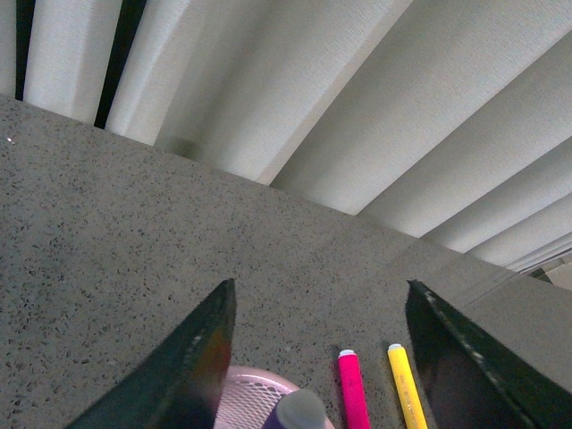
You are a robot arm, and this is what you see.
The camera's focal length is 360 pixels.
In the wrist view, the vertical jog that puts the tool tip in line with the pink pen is 7 inches down.
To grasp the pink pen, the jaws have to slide right.
